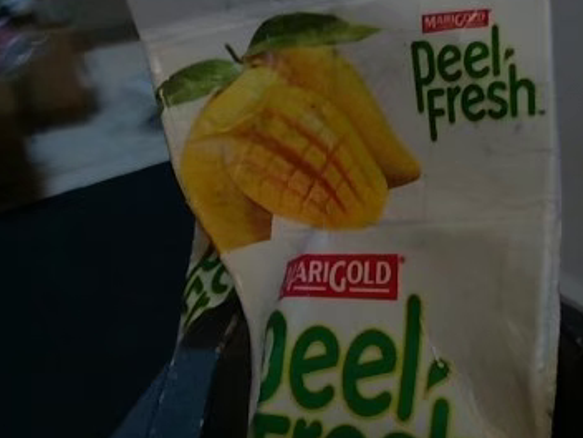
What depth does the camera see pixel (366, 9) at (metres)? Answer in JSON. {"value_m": 0.097}
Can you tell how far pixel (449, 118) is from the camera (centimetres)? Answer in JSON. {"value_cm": 9.3}
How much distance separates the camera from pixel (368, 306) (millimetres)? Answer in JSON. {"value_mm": 90}
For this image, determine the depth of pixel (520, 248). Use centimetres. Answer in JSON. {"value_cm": 8.6}
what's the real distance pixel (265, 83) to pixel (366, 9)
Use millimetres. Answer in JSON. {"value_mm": 18}
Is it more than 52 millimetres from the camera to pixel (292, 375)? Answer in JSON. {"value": true}
